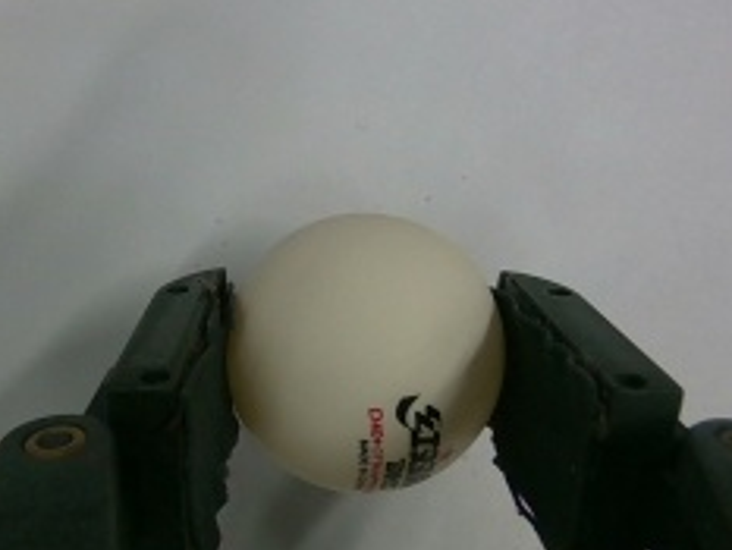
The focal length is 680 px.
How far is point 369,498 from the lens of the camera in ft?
0.407

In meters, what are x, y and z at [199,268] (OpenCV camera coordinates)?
(-0.031, -0.001, 0.124)

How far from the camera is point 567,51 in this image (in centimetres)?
14.9

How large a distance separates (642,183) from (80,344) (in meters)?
0.116

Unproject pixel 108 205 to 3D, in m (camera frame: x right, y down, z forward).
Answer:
(-0.048, -0.013, 0.122)

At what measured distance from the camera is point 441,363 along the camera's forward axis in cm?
7.4

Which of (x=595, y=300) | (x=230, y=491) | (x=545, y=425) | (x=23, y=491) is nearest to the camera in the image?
(x=23, y=491)

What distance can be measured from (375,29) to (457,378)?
8.9 centimetres

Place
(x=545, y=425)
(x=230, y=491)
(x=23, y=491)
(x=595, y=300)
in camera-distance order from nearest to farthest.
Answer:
1. (x=23, y=491)
2. (x=545, y=425)
3. (x=230, y=491)
4. (x=595, y=300)

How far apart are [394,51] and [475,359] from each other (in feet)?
0.272

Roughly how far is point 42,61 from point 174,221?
0.039 m

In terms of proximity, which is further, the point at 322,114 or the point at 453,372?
the point at 322,114

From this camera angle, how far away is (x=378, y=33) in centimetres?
14.1

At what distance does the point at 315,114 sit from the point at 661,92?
0.246 ft

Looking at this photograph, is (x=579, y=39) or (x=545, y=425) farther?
(x=579, y=39)

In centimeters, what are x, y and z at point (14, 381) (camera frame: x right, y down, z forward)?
(-6.2, 1.9, 11.3)

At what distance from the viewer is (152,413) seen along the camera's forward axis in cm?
6.7

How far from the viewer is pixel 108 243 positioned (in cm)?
12.1

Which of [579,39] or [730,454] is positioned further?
[579,39]

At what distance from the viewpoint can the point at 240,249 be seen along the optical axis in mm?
127

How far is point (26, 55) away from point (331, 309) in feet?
0.295

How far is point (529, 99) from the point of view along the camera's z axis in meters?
0.146

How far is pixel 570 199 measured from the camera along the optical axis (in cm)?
14.4
